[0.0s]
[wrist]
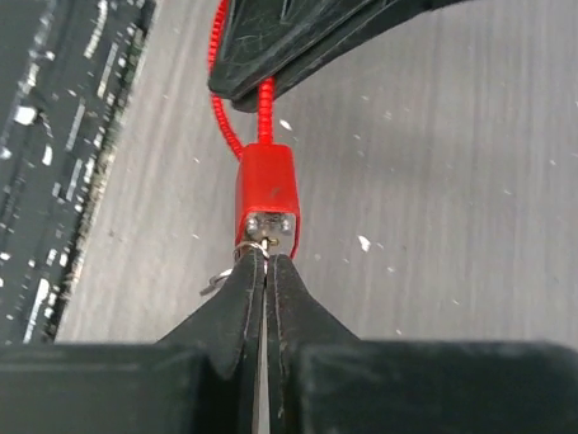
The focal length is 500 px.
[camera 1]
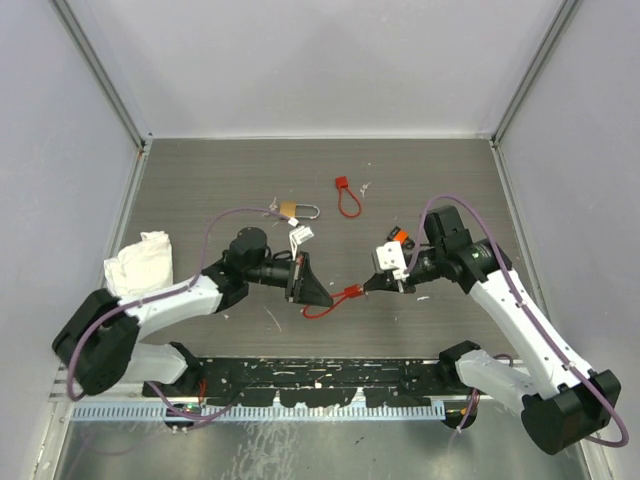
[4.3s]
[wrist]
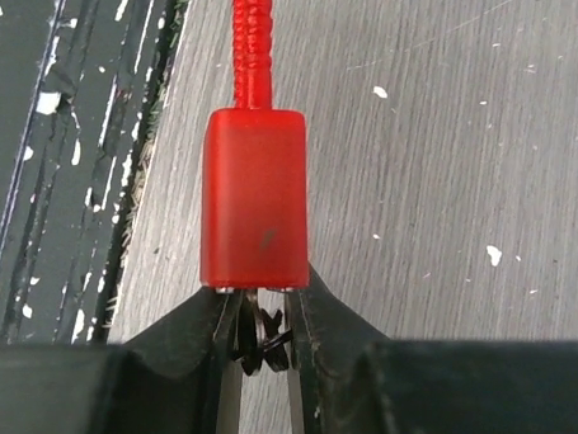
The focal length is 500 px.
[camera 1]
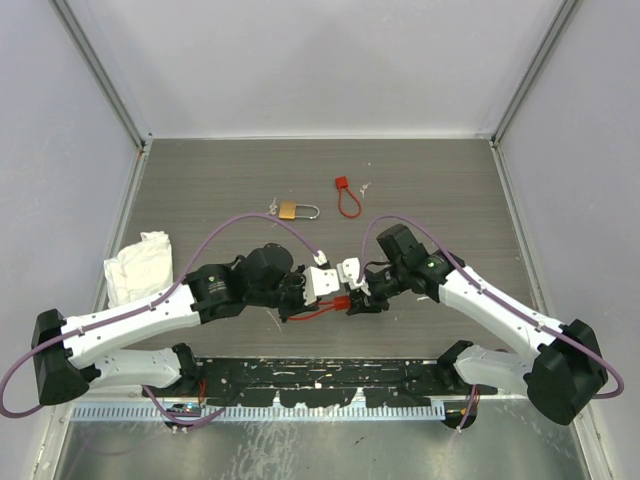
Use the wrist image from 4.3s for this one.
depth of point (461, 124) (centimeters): 27.4
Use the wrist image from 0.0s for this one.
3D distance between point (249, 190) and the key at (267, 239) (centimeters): 1.5
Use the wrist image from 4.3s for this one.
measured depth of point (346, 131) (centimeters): 27.2
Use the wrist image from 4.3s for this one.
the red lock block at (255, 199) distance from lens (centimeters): 8.3
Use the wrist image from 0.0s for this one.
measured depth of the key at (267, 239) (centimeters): 14.7
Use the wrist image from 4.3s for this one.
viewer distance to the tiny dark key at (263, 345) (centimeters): 10.6
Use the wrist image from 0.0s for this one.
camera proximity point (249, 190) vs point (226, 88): point (249, 190)
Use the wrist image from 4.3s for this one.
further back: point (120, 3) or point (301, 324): point (120, 3)
